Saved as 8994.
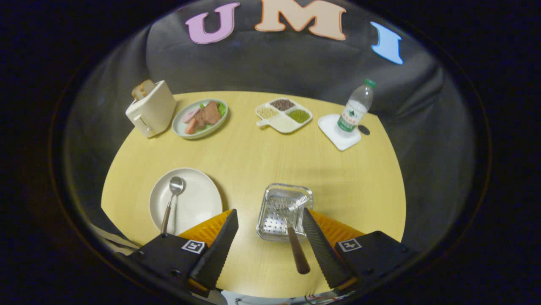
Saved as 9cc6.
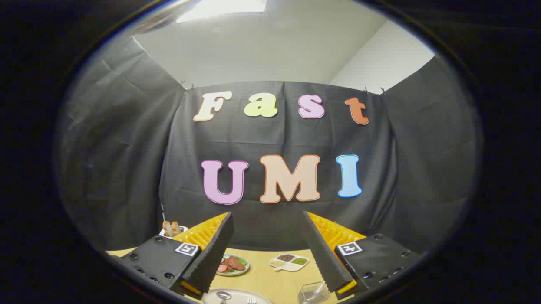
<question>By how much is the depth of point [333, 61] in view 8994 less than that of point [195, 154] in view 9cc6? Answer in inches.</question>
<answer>19.8 inches</answer>
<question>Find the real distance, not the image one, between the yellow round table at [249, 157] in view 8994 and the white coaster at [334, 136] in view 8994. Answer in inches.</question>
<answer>10.6 inches</answer>
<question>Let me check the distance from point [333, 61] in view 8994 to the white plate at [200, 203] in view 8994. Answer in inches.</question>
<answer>27.7 inches</answer>
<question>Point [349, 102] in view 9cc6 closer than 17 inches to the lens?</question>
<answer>No</answer>
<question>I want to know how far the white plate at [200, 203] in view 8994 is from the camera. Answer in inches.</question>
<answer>10.7 inches</answer>
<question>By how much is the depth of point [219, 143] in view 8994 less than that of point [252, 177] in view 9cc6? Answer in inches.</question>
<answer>17.6 inches</answer>
